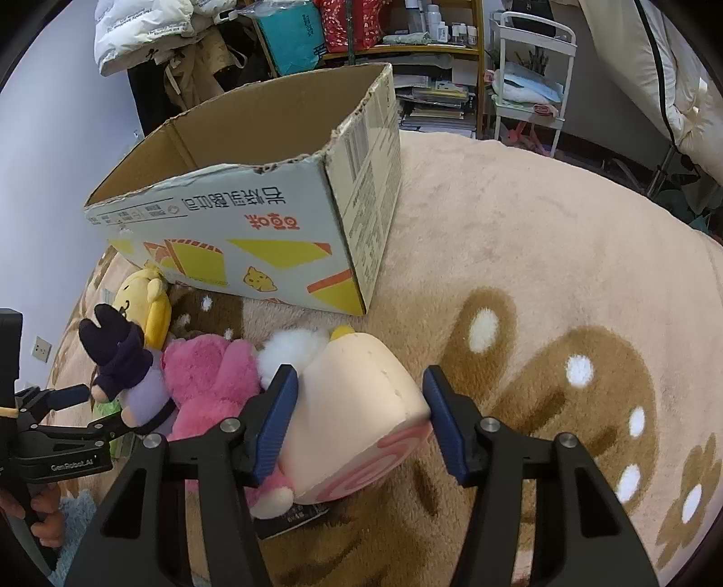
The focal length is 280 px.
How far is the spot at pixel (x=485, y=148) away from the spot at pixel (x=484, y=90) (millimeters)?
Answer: About 629 millimeters, straight-line.
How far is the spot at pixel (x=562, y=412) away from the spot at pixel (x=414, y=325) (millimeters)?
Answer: About 112 millimeters, straight-line.
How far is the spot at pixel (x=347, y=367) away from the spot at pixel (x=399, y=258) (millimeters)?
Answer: About 110 millimeters, straight-line.
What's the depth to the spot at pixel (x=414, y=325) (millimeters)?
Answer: Estimated at 169 millimeters.
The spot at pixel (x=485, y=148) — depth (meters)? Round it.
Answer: Maybe 0.25 meters.
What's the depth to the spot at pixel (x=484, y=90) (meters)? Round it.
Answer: Roughly 0.60 meters.
